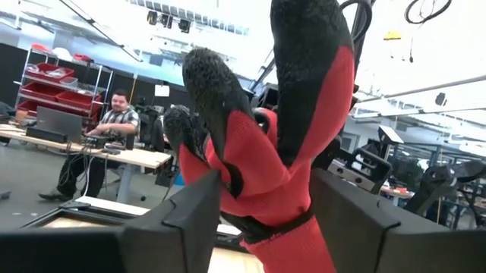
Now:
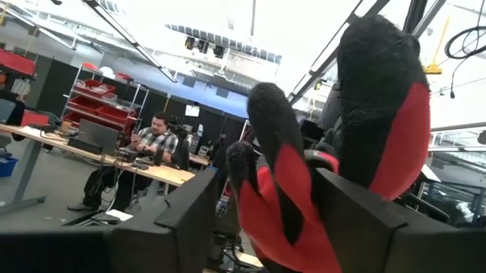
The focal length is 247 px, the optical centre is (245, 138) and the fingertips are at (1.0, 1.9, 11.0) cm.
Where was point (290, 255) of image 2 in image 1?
[235, 206]
